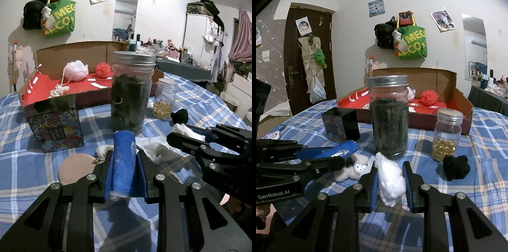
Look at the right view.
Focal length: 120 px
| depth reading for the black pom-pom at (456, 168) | 12.6 centimeters. |
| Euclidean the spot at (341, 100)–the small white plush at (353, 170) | 24.5 centimeters. |
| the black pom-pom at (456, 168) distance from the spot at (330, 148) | 17.2 centimeters. |
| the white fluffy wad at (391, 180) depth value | 8.8 centimeters. |
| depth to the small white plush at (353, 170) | 15.1 centimeters. |
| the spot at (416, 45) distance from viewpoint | 93.5 centimeters. |
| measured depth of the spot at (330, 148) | 15.0 centimeters. |
